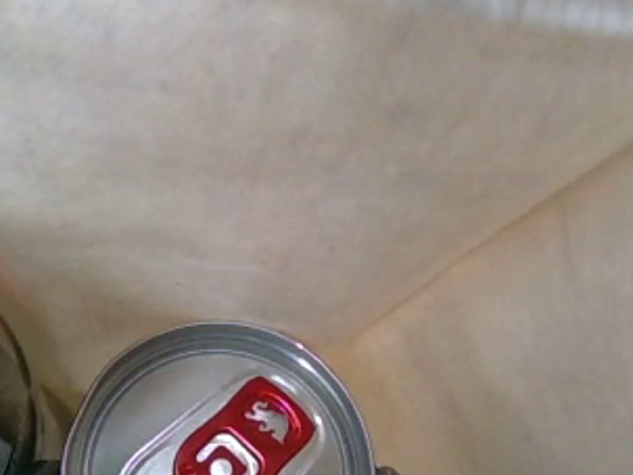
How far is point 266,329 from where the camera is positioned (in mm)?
125

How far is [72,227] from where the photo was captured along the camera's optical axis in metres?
0.092

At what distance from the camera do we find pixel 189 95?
0.212 feet

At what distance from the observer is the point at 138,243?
0.098m

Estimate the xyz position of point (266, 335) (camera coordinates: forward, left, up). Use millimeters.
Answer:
(125, 8, -15)

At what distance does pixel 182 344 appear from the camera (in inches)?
4.87

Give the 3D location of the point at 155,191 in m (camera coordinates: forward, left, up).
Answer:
(0.083, 0.016, 0.004)

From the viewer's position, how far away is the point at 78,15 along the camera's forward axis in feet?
0.180

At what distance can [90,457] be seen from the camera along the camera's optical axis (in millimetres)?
118

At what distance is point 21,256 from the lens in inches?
3.98

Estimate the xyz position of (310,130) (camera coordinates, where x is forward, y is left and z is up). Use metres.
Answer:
(0.070, 0.001, 0.009)

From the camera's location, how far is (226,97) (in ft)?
0.213
